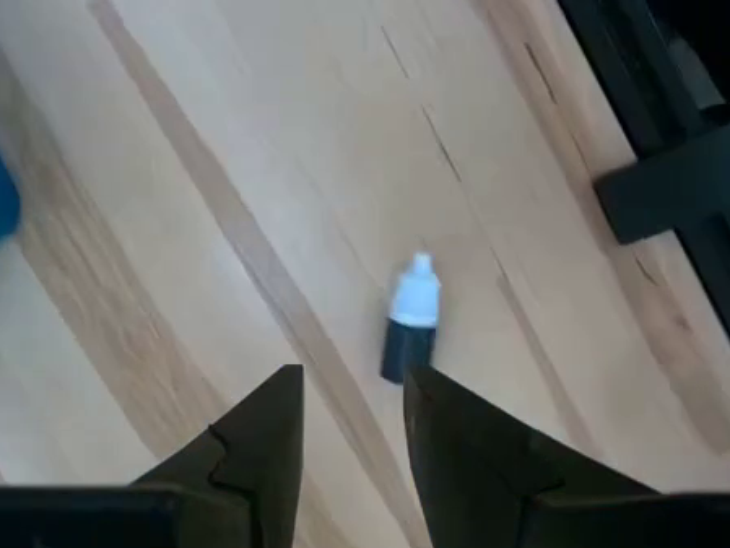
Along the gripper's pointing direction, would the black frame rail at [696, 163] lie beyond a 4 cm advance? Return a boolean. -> true
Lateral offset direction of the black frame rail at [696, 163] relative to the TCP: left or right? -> right
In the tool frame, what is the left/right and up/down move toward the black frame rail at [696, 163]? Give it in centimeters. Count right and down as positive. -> (11.5, -3.9)
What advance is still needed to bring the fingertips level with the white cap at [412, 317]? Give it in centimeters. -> 8.0
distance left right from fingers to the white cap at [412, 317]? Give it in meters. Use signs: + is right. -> 0.026
